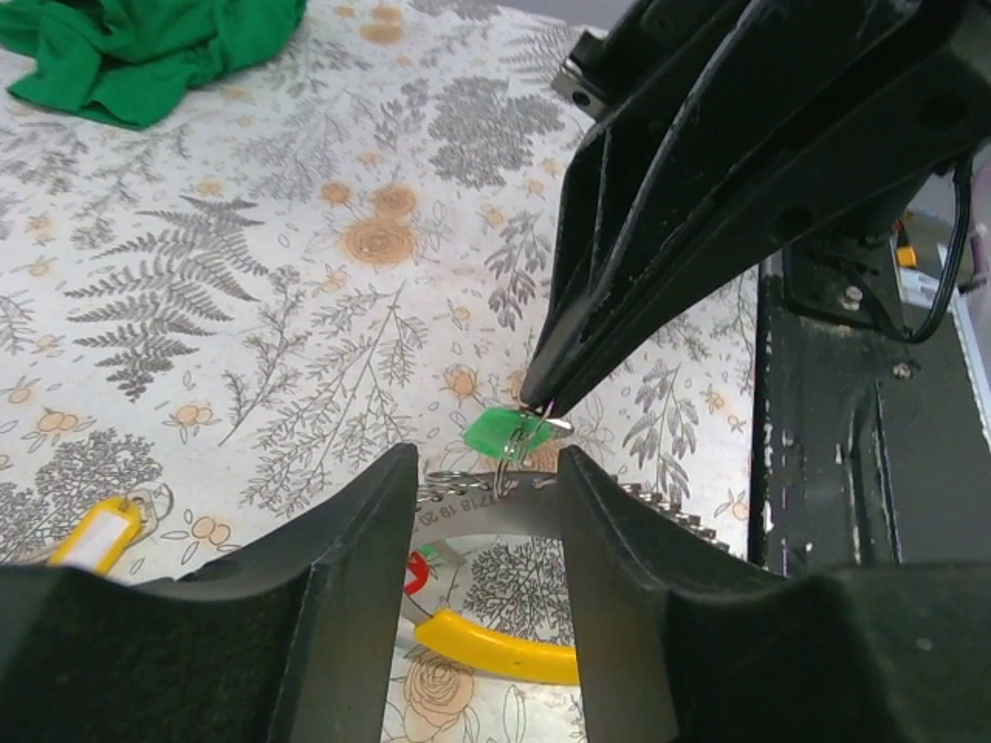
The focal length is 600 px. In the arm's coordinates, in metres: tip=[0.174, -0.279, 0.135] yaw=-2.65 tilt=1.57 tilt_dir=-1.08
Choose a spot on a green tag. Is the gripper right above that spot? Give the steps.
Green tag: pixel (500, 418)
Going straight down, the gripper lands at: (470, 544)
Gap right in the image ≈ 0.006 m
Gap up in the image ≈ 0.026 m
Image right, in the arm's axes = (cos(yaw), sin(yaw)) = (cos(-2.65), sin(-2.65)) = (-0.882, -0.472)
Image up, in the arm's axes = (-sin(yaw), cos(yaw)) = (0.472, -0.882)
Move = gap right × image right + gap up × image up = 0.006 × (-0.882, -0.472) + 0.026 × (0.472, -0.882) = (0.007, -0.026) m
New position = tip + move = (0.174, -0.279) + (0.007, -0.026) = (0.181, -0.305) m
Distance to move = √(0.007² + (-0.026)²) = 0.027 m
Lined up (within 0.02 m)? 0.027 ≥ 0.02, so no
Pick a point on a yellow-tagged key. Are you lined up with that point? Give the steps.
Yellow-tagged key: pixel (104, 533)
Going straight down, the gripper lands at: (470, 544)
Gap right in the image ≈ -0.146 m
Gap up in the image ≈ 0.026 m
Image right, in the arm's axes = (cos(yaw), sin(yaw)) = (cos(-2.65), sin(-2.65)) = (-0.882, -0.472)
Image up, in the arm's axes = (-sin(yaw), cos(yaw)) = (0.472, -0.882)
Move = gap right × image right + gap up × image up = -0.146 × (-0.882, -0.472) + 0.026 × (0.472, -0.882) = (0.141, 0.046) m
New position = tip + move = (0.174, -0.279) + (0.141, 0.046) = (0.315, -0.233) m
Distance to move = √(0.141² + 0.046²) = 0.148 m
Lined up (within 0.02 m)? 0.148 ≥ 0.02, so no
